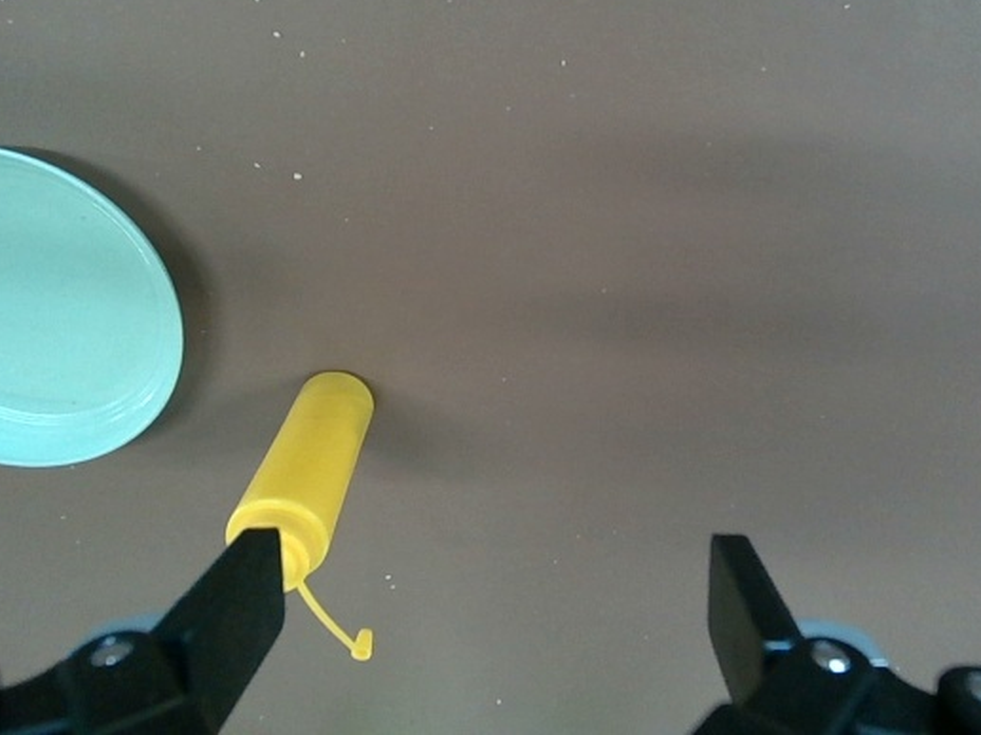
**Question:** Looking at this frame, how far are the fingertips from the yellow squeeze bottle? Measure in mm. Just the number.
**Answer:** 226

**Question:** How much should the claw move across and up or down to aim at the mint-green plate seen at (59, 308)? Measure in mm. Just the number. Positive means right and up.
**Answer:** -279, 13

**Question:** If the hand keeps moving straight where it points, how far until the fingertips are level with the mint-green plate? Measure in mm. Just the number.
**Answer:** 275

